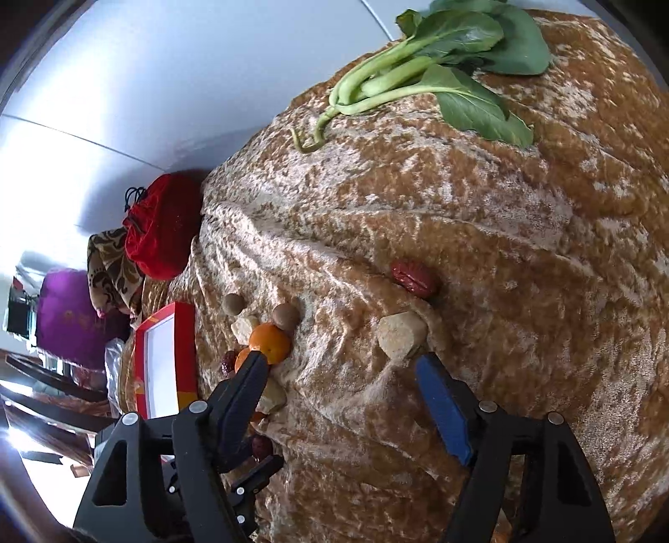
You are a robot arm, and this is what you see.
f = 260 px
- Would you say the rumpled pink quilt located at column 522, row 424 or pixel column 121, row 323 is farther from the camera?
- Not in this picture.
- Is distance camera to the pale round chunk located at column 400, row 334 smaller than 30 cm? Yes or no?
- Yes.
